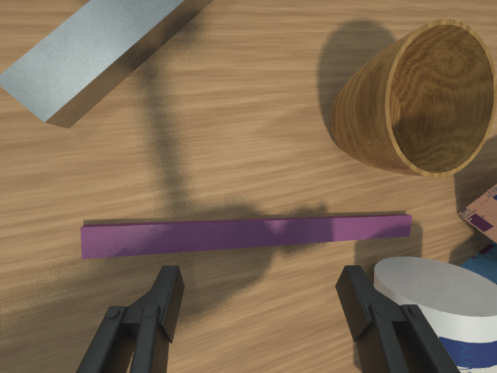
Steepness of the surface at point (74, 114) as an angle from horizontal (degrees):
90
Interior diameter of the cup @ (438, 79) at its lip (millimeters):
68
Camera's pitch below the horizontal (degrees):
73
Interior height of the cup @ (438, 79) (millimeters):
46
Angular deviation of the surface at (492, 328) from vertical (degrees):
82
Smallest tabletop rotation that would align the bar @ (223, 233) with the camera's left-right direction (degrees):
2
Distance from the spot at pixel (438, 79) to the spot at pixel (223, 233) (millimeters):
158
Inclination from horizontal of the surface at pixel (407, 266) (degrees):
90
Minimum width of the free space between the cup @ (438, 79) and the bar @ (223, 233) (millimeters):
38
